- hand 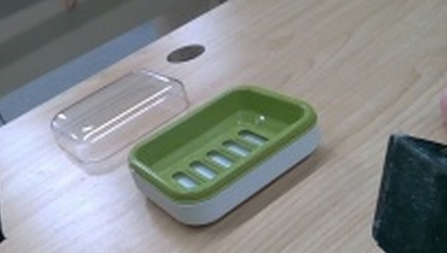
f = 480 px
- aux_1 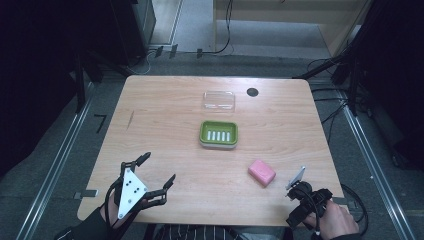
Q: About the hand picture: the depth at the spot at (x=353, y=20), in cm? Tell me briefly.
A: 56.0 cm from the camera.
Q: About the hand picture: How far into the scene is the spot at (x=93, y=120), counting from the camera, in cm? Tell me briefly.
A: Estimated at 47.6 cm.
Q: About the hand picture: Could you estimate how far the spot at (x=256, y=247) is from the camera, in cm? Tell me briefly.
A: That's 31.1 cm.
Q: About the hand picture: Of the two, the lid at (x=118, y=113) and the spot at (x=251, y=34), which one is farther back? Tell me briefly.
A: Farther: the spot at (x=251, y=34)
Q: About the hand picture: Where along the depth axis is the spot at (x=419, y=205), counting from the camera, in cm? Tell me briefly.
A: Estimated at 9.2 cm.
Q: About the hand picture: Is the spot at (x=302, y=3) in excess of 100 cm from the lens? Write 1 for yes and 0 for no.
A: 0
